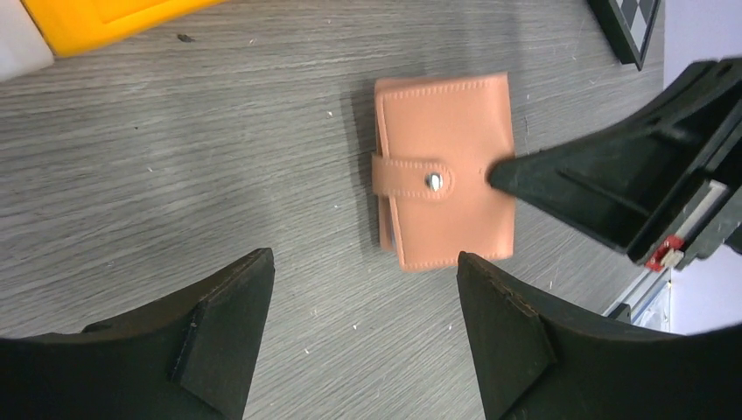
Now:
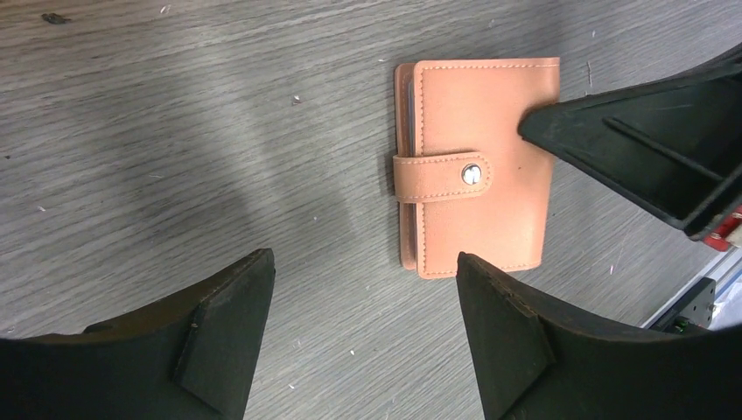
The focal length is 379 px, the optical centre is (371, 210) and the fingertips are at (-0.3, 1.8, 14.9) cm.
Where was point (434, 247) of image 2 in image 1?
[411, 241]
